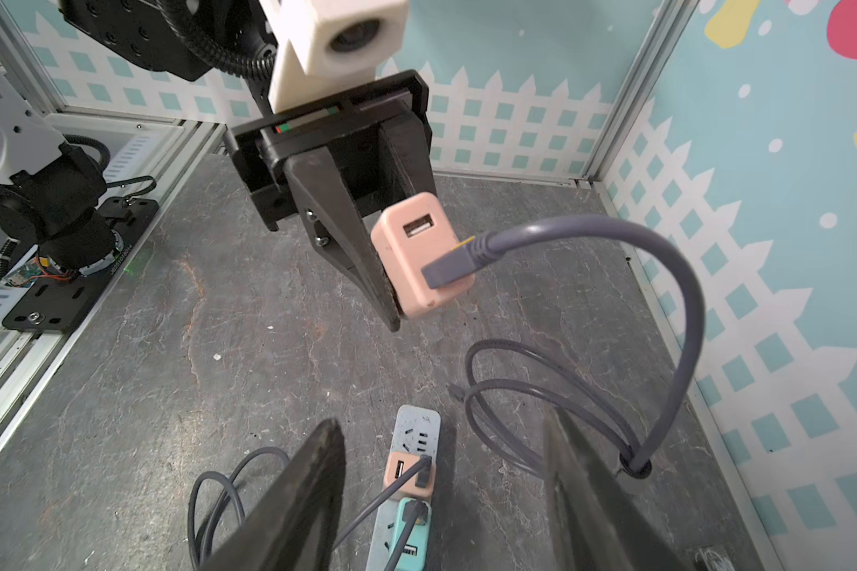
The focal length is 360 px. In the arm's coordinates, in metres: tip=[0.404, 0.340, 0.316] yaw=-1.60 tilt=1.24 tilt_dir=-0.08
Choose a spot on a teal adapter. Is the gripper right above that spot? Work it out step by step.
Teal adapter: pixel (416, 539)
Where the gripper would land: (387, 554)
Gap right in the image: about 0.020 m
Gap up in the image: about 0.009 m
Image right, in the arm's axes = (cos(yaw), sin(yaw)) = (cos(-1.60), sin(-1.60)) = (-0.029, -1.000)
Image up, in the arm's axes = (-sin(yaw), cos(yaw)) = (1.000, -0.029)
Move = gap right * image right + gap up * image up = 0.020 * (-0.029, -1.000) + 0.009 * (1.000, -0.029) = (0.008, -0.020) m
Target = tip + move = (0.404, 0.340) + (0.008, -0.020) = (0.412, 0.320) m
Distance to move = sqrt(0.008^2 + (-0.020)^2) = 0.022 m
Lined up (within 0.02 m)? 0.022 >= 0.02, so no
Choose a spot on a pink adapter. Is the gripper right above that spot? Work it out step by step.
Pink adapter: pixel (409, 489)
Where the gripper would land: (387, 554)
Gap right in the image: about 0.015 m
Gap up in the image: about 0.041 m
Image right, in the arm's axes = (cos(yaw), sin(yaw)) = (cos(-1.60), sin(-1.60)) = (-0.029, -1.000)
Image up, in the arm's axes = (-sin(yaw), cos(yaw)) = (1.000, -0.029)
Move = gap right * image right + gap up * image up = 0.015 * (-0.029, -1.000) + 0.041 * (1.000, -0.029) = (0.041, -0.016) m
Target = tip + move = (0.404, 0.340) + (0.041, -0.016) = (0.445, 0.324) m
Distance to move = sqrt(0.041^2 + (-0.016)^2) = 0.044 m
Lined up (within 0.02 m)? 0.044 >= 0.02, so no
